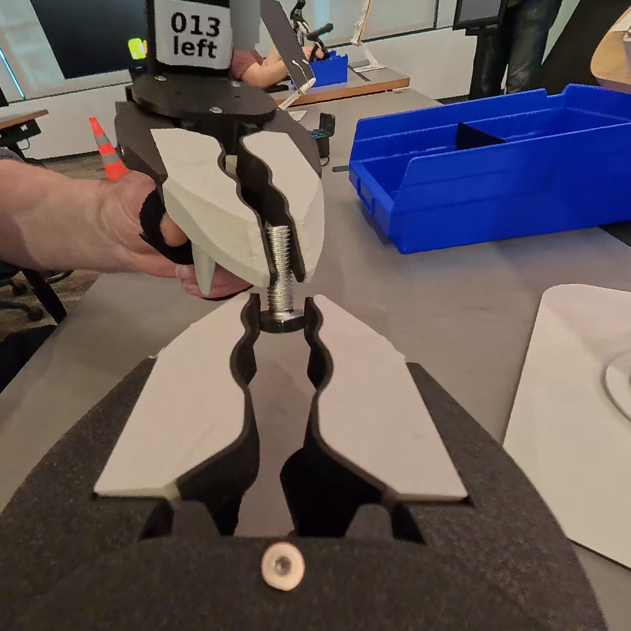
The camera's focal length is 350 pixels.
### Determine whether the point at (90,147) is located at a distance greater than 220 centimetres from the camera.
yep

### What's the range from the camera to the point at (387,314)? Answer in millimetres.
Close to 314 millimetres.

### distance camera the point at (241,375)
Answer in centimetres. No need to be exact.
The point at (241,375) sits about 9 centimetres away.

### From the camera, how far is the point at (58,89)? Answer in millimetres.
Somewhere near 4039 millimetres.

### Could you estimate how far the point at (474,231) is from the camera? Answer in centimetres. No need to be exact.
Somewhere near 39 centimetres.

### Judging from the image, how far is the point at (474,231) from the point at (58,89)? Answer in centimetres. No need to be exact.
Looks like 565 centimetres.

